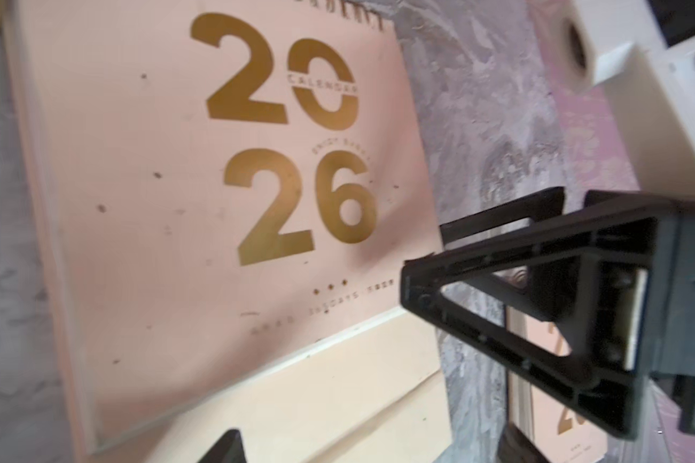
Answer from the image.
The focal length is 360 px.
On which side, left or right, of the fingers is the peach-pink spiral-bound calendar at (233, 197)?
Left.

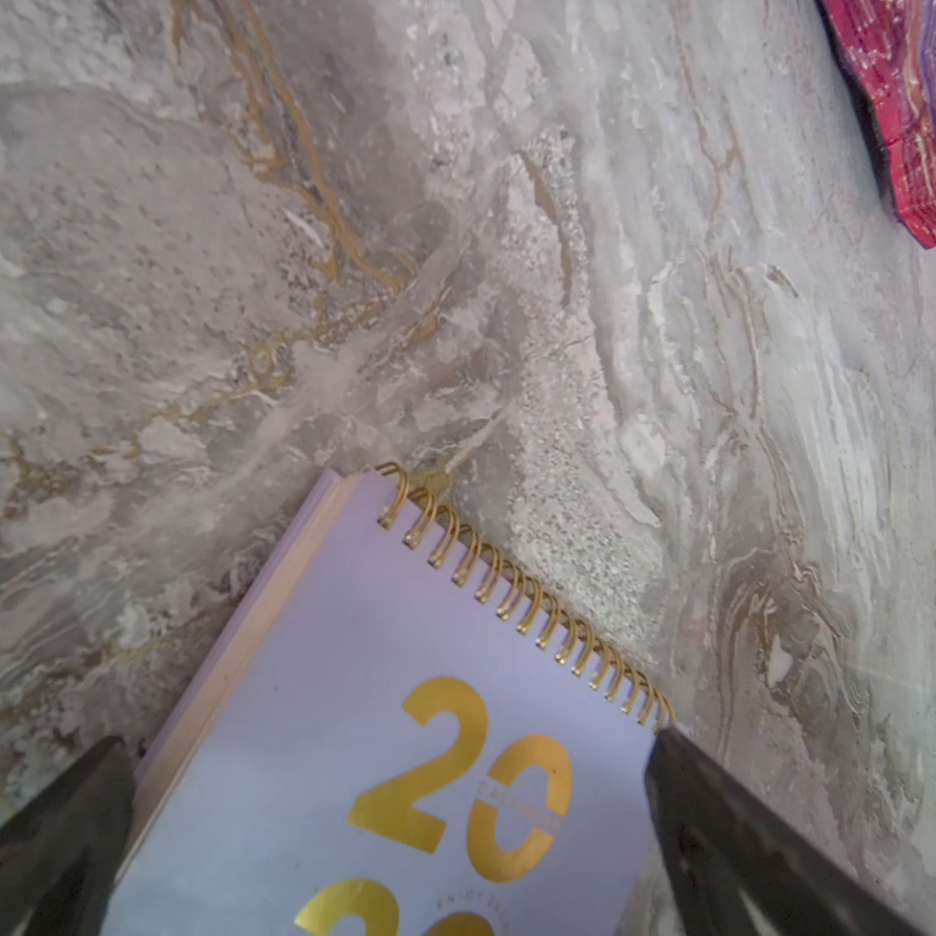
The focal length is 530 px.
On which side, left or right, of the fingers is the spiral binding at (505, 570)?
Right.

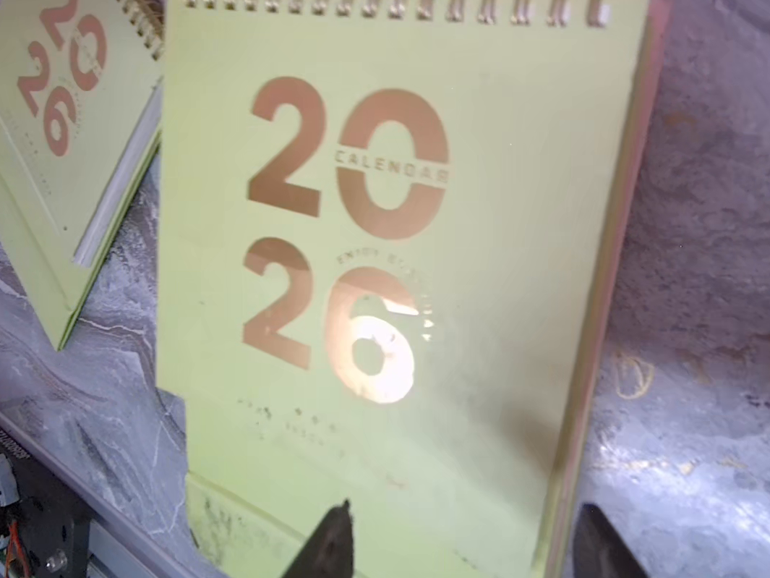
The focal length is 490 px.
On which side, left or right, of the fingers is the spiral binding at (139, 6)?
Left.

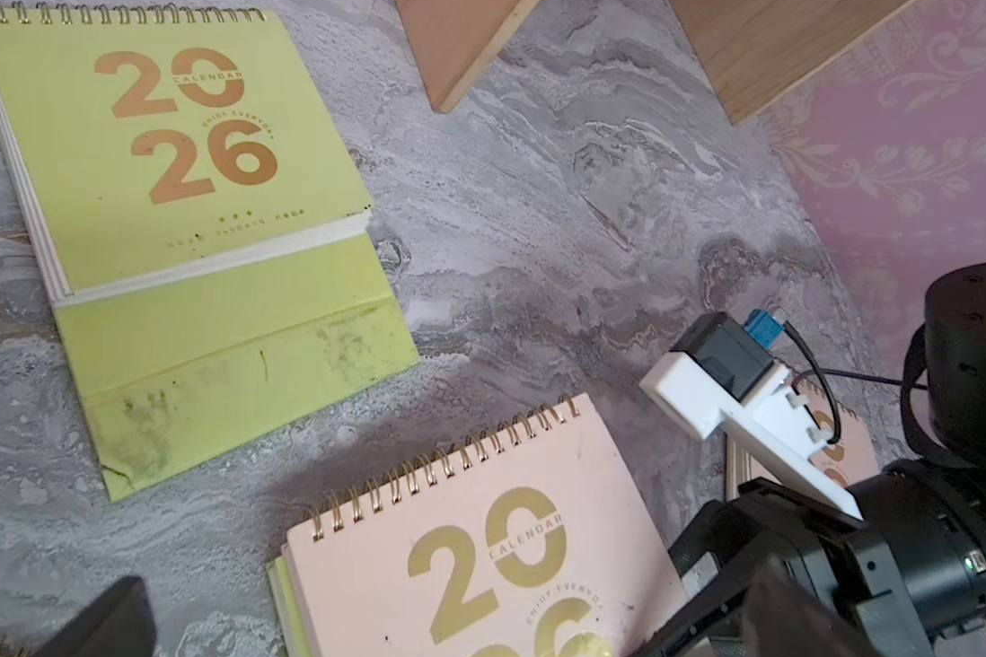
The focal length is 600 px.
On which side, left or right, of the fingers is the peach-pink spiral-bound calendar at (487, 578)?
Right.

